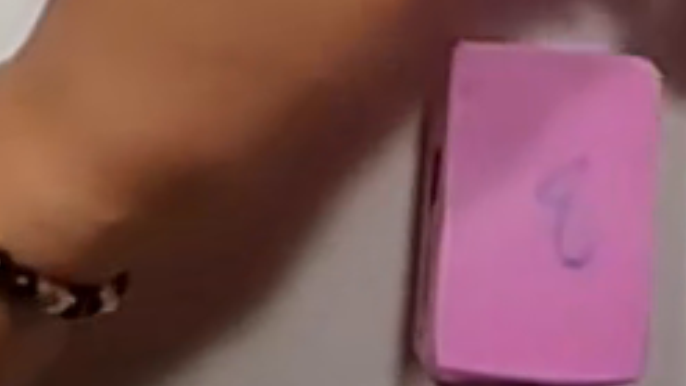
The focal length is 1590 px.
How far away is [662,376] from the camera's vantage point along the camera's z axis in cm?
35.6

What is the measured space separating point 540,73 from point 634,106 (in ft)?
0.067

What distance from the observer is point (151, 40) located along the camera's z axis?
0.264 metres

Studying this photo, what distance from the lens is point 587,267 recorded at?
32.2 cm

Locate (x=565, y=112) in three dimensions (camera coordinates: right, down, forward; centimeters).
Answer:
(4.5, -1.6, 32.5)

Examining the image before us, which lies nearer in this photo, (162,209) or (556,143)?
(162,209)

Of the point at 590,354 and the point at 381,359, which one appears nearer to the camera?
the point at 590,354

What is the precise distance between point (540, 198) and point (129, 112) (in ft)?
0.315

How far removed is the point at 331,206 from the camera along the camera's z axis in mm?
353

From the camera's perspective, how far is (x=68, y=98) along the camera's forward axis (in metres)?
0.271

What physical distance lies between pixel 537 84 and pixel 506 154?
0.015 metres

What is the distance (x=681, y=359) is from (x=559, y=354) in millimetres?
50

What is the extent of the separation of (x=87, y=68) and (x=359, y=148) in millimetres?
96

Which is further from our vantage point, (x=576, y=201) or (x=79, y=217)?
(x=576, y=201)

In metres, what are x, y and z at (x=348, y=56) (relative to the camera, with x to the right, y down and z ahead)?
(0.001, -0.023, 0.267)

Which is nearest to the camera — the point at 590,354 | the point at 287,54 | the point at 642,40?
the point at 287,54

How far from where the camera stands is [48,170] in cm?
27.3

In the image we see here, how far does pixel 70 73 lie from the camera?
10.70 inches

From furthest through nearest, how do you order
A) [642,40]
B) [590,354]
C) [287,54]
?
[642,40]
[590,354]
[287,54]

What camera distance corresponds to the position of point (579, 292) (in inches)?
12.64

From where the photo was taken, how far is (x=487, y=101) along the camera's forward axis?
1.062 feet

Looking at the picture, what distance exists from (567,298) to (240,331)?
7.7 cm

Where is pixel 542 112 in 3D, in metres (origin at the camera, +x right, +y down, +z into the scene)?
(0.041, -0.016, 0.325)
